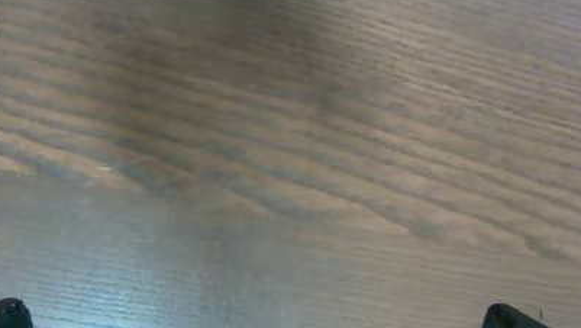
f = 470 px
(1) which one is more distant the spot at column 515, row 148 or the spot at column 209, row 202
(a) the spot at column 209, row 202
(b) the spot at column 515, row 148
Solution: b
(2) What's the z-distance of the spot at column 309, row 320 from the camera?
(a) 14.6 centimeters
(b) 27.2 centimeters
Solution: b
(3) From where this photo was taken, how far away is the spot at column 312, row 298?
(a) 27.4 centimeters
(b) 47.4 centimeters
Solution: a
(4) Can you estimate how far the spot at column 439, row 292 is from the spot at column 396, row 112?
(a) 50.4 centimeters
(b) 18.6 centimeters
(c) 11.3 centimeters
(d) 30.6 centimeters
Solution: c
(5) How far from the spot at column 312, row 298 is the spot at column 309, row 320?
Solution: 1.2 centimeters.
